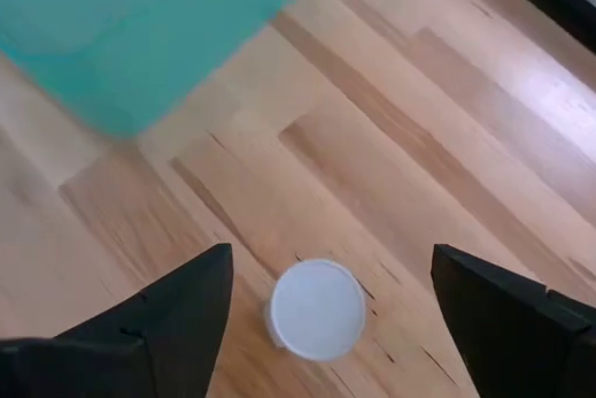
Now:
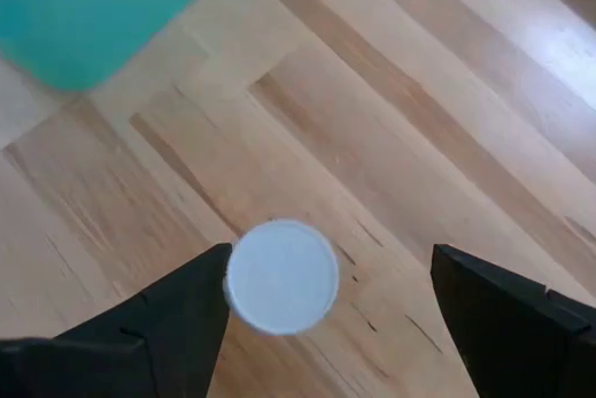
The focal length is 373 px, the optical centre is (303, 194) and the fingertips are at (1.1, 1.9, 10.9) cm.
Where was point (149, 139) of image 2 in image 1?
[188, 182]
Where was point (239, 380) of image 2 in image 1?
out of view
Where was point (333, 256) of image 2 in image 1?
[361, 294]
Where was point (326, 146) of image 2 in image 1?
[347, 189]
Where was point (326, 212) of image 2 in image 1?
[348, 249]
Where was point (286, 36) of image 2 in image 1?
[311, 89]
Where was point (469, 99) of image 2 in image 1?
[474, 146]
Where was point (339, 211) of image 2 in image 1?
[359, 248]
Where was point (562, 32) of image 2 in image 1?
[556, 87]
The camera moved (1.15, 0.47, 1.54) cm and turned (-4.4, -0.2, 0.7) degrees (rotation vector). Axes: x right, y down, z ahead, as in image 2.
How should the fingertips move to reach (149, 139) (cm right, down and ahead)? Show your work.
In image 1: (188, 182)
Lens distortion: small
Corrected for the turn = (188, 182) rotated by (4.4, 0.2, -0.7) degrees = (189, 155)
Disparity in x = 189 - 149 = 40 px
Pixels from centre = 189 - 303 = -114 px
Depth = (focal length * move right - pixels from centre * move ahead) / disparity = (373 * 1.15 - (-114) * 1.54) / 40 = (428.95 - (-175.56)) / 40 = 604.51 / 40 = 15.1 cm
Right of the camera = (x - centre x) * depth / focal length = (149 - 303) * 15.1 / 373 = -6.2 cm
Down from the camera = (y - centre y) * depth / focal length = (139 - 194) * 15.1 / 373 = -2.2 cm
From the fingertips = (right, down, depth) - fingertips = (-6.2, -2.2, 15.1) - (1.1, 1.9, 10.9) = (-7.3, -4.1, 4.2) cm
Between the fingers? no
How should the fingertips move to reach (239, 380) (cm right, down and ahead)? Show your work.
In image 1: out of view, so can't triangulate
Depth by eye: about 13.5 cm
Right of the camera = (x - centre x) * depth / focal length = (239 - 303) * 13.5 / 373 = -2.3 cm
Down from the camera = (y - centre y) * depth / focal length = (380 - 194) * 13.5 / 373 = 6.7 cm
From the fingertips = (right, down, depth) - fingertips = (-2.3, 6.7, 13.5) - (1.1, 1.9, 10.9) = (-3.4, 4.8, 2.6) cm
Between the fingers? no
